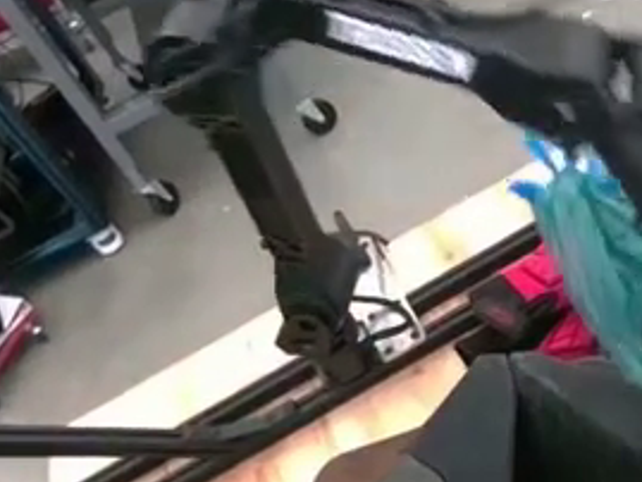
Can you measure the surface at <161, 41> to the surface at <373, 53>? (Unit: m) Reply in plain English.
About 0.141m.
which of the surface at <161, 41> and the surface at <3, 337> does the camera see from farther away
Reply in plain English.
the surface at <3, 337>
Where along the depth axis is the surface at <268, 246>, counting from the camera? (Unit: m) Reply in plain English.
0.651m.
